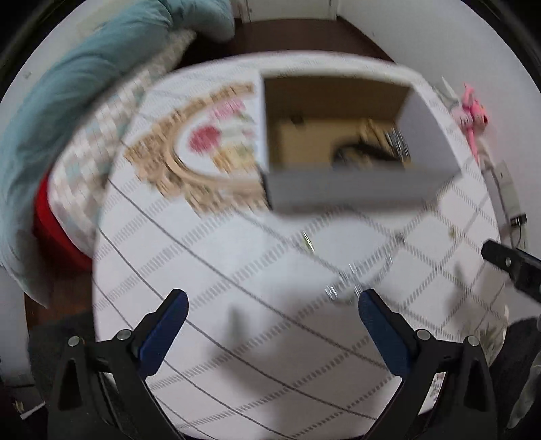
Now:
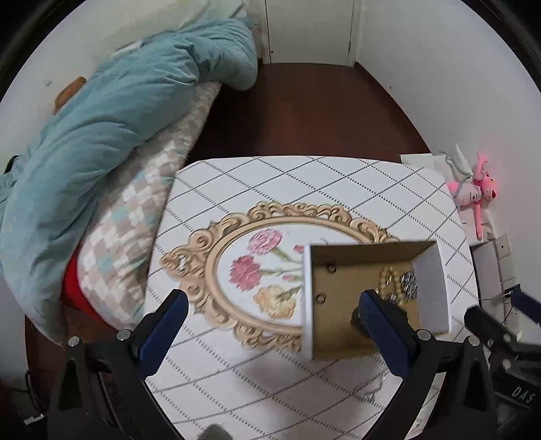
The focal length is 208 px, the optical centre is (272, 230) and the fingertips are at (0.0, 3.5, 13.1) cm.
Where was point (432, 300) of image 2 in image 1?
[428, 141]
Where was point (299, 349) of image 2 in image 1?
[266, 208]
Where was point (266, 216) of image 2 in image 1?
[228, 94]
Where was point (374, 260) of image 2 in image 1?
[349, 116]
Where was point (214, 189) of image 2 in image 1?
[180, 89]
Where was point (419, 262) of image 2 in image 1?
[403, 115]
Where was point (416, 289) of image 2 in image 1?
[406, 147]
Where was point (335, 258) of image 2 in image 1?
[301, 107]
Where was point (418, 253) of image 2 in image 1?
[399, 105]
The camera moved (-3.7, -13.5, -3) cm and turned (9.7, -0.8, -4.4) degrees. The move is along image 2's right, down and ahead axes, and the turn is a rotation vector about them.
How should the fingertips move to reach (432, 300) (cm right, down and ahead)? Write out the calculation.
In image 1: (428, 141)
Lens distortion: too large to triangulate
Depth by eye ≈ 19.8 cm
Right of the camera ≈ 20.8 cm
Down from the camera ≈ 9.1 cm
From the fingertips = (right, down, depth) - fingertips = (20.8, 9.1, 19.8) - (0.0, 3.5, 13.1) = (20.8, 5.6, 6.7) cm
Between the fingers? no
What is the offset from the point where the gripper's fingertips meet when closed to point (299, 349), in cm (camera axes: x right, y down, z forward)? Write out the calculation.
In image 1: (266, 208)
Lens distortion: too large to triangulate
Depth by eye ≈ 22.7 cm
Right of the camera ≈ 3.4 cm
Down from the camera ≈ 14.8 cm
From the fingertips = (right, down, depth) - fingertips = (3.4, 14.8, 22.7) - (0.0, 3.5, 13.1) = (3.4, 11.3, 9.6) cm
Between the fingers? no
